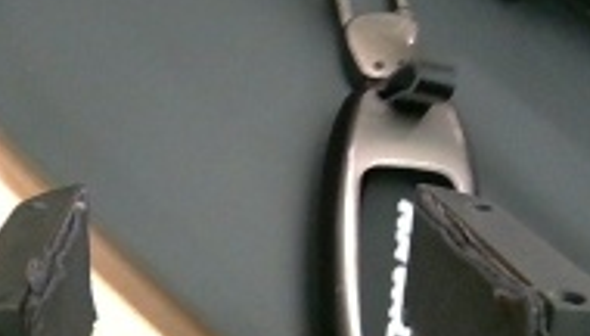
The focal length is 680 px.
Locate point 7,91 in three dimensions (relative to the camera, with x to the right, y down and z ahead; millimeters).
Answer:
(-82, -22, 183)

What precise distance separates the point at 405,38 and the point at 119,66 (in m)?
0.084

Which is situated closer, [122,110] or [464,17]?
[122,110]

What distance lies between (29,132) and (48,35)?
0.101 feet

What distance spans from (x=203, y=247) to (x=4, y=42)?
0.084 metres

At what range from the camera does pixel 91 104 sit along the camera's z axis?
7.34 inches

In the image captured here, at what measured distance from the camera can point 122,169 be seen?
182mm

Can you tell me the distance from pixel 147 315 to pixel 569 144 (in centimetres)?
13.1

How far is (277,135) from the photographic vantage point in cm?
19.4

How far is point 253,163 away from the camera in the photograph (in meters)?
0.189

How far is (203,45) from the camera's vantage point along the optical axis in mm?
199

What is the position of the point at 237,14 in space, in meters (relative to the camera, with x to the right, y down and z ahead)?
(-0.018, -0.046, 0.205)

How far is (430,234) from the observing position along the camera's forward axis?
0.321ft

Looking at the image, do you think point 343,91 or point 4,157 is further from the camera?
point 343,91

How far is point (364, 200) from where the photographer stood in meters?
0.181

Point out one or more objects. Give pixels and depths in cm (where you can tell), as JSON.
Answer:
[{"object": "black oval tray", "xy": [156, 29], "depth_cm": 19.8}, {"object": "key fob", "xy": [395, 247]}]

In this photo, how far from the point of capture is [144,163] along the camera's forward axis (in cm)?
18.3
